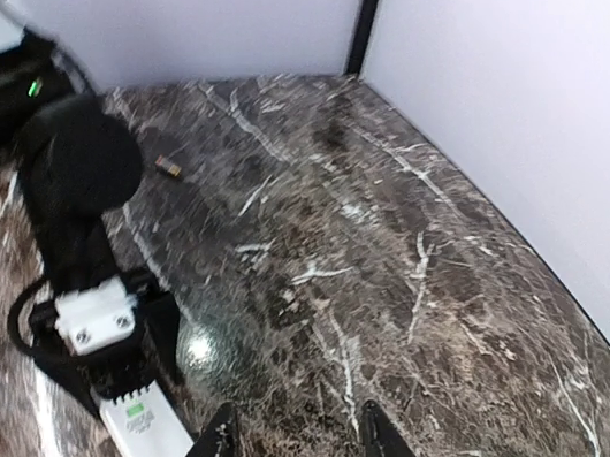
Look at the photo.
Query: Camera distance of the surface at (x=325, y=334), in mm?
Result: Approx. 372 mm.
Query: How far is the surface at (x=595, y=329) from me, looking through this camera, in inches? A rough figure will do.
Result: Approx. 17 in.
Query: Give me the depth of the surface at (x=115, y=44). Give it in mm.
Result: Approx. 616 mm.
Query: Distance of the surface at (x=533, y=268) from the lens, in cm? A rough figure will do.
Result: Approx. 49 cm.
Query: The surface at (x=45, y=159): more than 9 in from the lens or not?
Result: No.
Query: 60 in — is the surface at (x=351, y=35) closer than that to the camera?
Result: Yes.
